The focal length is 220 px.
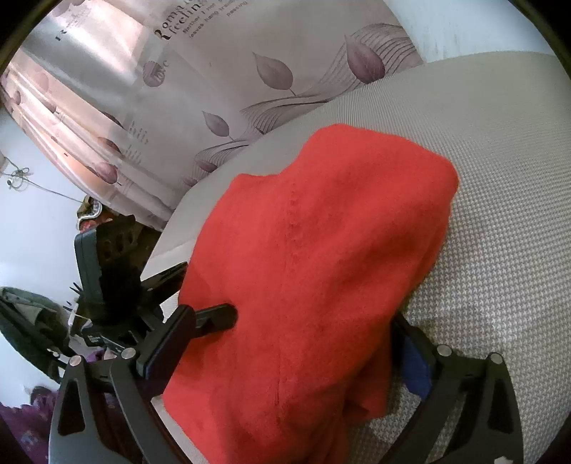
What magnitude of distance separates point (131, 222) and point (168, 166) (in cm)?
55.8

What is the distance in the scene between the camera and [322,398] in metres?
0.071

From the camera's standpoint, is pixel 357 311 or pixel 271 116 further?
pixel 271 116

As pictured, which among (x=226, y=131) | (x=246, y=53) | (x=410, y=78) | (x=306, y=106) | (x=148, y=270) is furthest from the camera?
(x=148, y=270)

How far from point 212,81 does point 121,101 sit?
343 mm

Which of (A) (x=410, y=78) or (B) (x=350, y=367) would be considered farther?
(A) (x=410, y=78)

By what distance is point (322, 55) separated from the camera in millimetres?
262

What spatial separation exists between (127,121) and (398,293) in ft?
2.410

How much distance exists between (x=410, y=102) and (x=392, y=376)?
268 mm

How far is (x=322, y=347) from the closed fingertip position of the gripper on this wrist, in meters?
0.054

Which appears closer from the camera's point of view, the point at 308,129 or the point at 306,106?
the point at 308,129

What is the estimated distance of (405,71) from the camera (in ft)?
0.751

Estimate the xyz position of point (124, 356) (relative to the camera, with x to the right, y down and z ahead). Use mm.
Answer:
(-64, 46, 62)

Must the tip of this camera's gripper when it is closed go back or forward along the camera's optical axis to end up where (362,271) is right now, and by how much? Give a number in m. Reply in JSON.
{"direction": "back", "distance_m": 0.044}

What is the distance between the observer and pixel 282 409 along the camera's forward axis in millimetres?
69

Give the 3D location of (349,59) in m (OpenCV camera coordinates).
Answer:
(0.107, -0.297, 0.257)

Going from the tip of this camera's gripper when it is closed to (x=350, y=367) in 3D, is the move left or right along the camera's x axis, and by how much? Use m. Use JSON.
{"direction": "right", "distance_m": 0.025}

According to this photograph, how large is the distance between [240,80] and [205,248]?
329mm

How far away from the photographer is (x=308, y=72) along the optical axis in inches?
11.68

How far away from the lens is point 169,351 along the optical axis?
0.256 feet

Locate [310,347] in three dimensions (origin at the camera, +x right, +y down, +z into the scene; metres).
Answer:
(0.010, 0.042, 0.079)

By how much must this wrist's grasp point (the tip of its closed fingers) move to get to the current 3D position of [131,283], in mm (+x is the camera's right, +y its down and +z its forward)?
(-154, 6, 51)

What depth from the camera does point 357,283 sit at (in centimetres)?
8.5

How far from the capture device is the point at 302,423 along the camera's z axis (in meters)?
0.067

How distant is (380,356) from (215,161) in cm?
64.1

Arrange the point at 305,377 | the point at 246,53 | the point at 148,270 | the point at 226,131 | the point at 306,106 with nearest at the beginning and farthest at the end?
the point at 305,377, the point at 246,53, the point at 306,106, the point at 226,131, the point at 148,270

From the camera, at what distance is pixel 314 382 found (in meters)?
0.072
